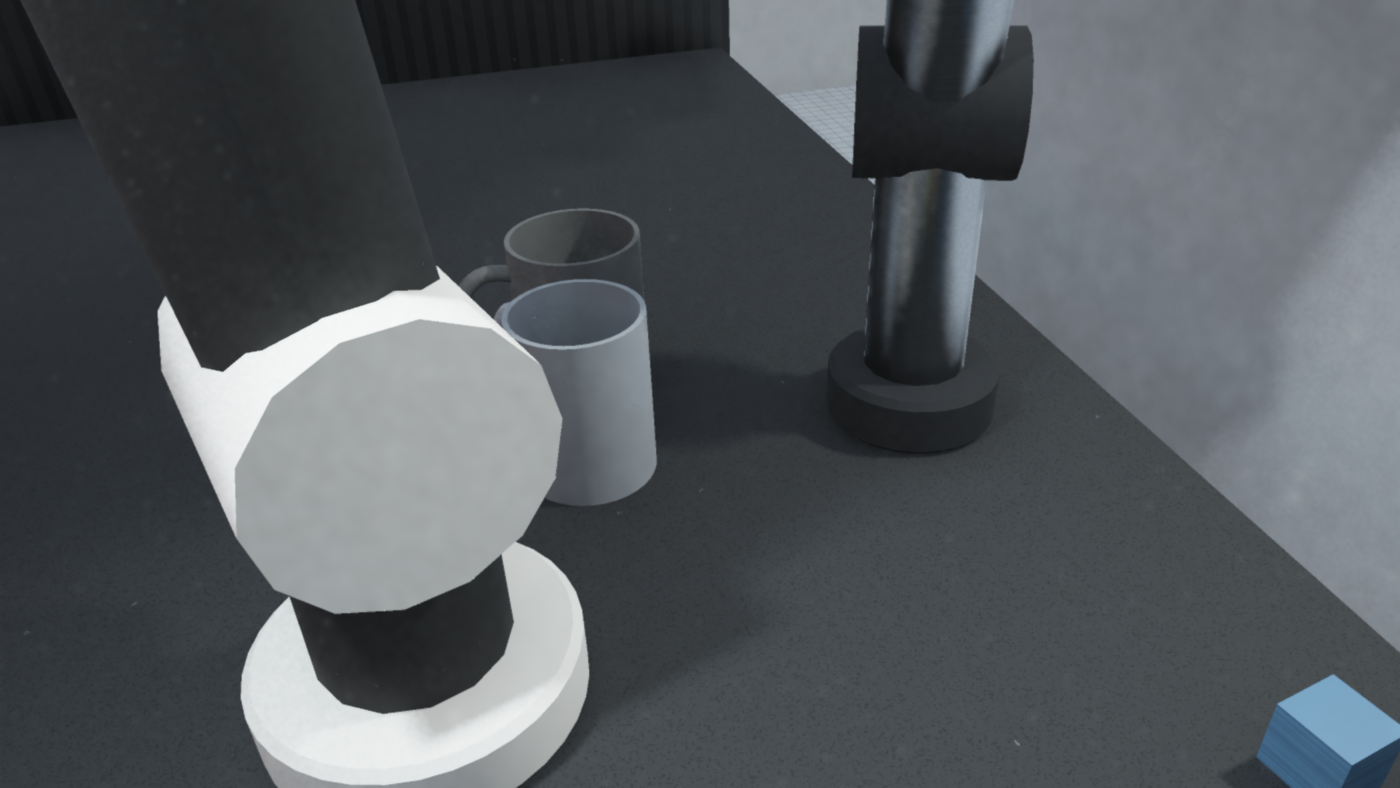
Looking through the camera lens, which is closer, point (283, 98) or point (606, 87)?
point (283, 98)

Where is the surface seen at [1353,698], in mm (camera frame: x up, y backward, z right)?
(-117, -404, 251)

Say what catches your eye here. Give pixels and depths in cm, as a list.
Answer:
- mug (592,383): 52.5 cm

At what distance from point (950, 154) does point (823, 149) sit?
0.508 m

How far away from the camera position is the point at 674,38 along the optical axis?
129.1 centimetres

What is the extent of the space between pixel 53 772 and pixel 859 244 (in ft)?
2.030

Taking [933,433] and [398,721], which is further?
[933,433]

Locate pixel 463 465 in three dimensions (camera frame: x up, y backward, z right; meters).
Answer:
(-0.023, -0.345, -0.078)

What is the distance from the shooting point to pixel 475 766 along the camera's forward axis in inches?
15.56

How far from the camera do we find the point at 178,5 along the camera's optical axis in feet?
0.844

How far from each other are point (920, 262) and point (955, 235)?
22 millimetres

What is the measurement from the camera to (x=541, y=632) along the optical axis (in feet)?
1.449

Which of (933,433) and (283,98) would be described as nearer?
(283,98)

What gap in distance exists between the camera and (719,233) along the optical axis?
85.2cm

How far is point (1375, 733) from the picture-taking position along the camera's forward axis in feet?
1.279

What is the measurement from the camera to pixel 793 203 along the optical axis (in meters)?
0.898

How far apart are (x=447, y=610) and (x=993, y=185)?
1.076 m

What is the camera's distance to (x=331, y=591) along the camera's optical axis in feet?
1.108
